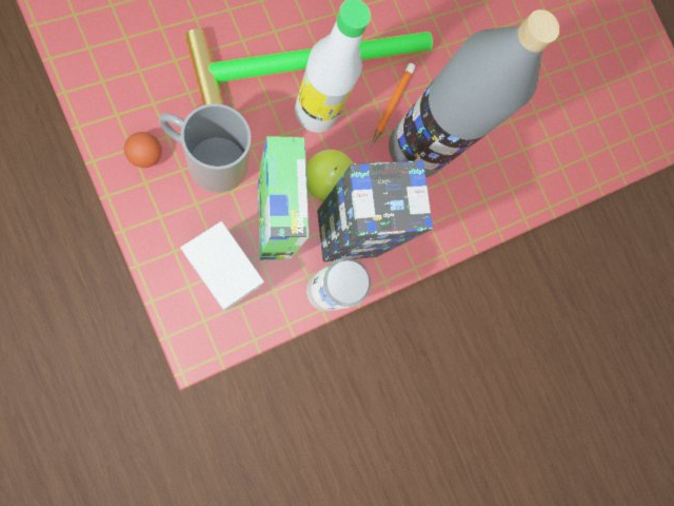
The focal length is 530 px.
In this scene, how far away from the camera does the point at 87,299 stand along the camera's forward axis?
1.218 meters

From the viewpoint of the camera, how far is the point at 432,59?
772 millimetres

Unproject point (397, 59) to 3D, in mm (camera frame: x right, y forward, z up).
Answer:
(88, 761, 281)

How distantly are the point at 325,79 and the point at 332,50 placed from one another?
0.128ft

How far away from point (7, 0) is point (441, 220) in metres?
1.217

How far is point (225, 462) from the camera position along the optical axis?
122.6 centimetres

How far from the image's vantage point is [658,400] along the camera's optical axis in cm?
147.3

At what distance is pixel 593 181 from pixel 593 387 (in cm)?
86.1

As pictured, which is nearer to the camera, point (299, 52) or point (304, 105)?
point (304, 105)

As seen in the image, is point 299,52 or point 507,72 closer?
point 507,72

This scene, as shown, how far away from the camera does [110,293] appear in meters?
1.229

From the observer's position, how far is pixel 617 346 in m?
1.471

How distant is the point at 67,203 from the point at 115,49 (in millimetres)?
669

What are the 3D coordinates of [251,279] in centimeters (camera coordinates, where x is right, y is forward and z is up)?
(-9.7, 59.7, -3.0)

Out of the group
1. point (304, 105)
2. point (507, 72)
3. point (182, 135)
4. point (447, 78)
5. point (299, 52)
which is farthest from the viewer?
point (299, 52)

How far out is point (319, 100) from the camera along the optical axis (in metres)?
0.626

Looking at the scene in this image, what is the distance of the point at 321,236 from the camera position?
0.687m

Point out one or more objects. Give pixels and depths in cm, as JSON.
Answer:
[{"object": "ball", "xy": [142, 150], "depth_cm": 62.9}, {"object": "pen", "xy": [393, 102], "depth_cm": 73.8}, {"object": "bottle", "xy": [333, 70], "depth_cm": 56.6}, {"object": "can", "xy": [339, 285], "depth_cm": 55.9}]
